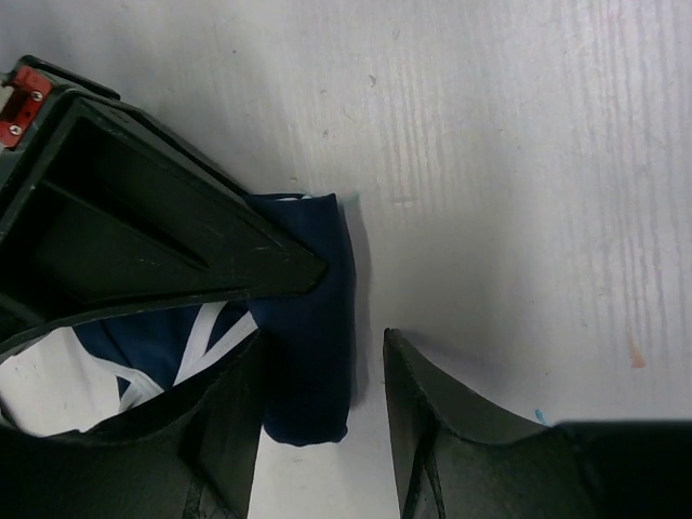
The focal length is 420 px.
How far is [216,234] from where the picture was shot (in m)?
0.13

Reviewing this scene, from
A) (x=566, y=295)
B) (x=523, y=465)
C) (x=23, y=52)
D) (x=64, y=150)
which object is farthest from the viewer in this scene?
(x=23, y=52)

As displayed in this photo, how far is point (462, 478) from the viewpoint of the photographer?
53mm

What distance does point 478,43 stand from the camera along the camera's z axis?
123 millimetres

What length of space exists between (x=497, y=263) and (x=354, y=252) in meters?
0.05

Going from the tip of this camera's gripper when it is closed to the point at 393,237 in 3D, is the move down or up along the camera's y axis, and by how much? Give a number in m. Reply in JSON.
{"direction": "up", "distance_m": 0.033}

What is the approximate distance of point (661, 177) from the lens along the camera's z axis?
11.5 centimetres

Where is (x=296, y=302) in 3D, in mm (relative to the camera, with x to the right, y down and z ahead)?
(-19, 13, 139)

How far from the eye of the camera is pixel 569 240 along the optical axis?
0.414ft

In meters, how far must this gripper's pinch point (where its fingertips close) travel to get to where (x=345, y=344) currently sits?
0.007

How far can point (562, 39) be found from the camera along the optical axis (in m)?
0.12

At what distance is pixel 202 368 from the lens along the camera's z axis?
166mm

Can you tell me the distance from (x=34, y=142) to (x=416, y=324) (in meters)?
0.12

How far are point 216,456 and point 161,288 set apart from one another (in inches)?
2.55

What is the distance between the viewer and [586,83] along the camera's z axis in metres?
0.12

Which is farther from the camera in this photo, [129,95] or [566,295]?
[129,95]

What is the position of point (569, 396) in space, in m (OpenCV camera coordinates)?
(0.071, 0.044, 0.136)

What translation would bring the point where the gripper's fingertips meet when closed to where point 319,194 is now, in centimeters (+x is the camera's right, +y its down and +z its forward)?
(-0.4, -4.9, 0.3)

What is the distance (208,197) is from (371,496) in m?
0.14

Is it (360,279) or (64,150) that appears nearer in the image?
(64,150)

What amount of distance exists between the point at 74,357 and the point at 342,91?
20.0 centimetres

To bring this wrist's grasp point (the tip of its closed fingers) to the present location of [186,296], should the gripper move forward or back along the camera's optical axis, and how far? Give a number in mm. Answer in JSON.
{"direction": "back", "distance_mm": 19}

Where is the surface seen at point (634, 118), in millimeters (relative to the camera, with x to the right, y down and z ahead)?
(77, -39, 114)

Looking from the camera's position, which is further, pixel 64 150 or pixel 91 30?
pixel 91 30

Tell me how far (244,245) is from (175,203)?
0.076 ft

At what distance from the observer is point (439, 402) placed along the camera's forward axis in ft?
0.27

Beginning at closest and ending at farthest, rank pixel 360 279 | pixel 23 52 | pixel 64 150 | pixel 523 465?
pixel 523 465 → pixel 64 150 → pixel 360 279 → pixel 23 52
